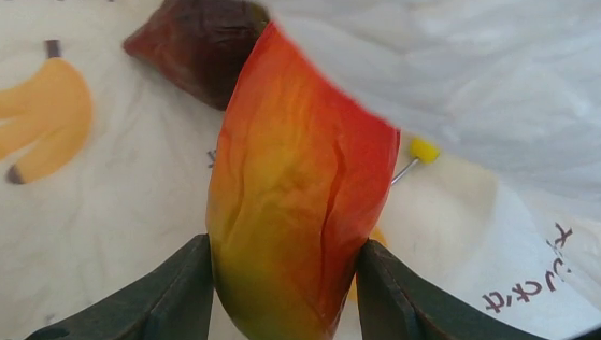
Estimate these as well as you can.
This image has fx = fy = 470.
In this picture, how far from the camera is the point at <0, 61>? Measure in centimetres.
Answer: Somewhere near 18.4 centimetres.
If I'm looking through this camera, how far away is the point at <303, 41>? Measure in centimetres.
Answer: I'd estimate 12.2 centimetres.
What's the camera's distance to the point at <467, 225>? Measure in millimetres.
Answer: It's 212 millimetres away.
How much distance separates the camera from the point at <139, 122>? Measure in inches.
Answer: 7.5 inches from the camera.
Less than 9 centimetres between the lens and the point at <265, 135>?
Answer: No
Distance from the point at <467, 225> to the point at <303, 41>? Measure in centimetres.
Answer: My estimate is 13.0 centimetres.
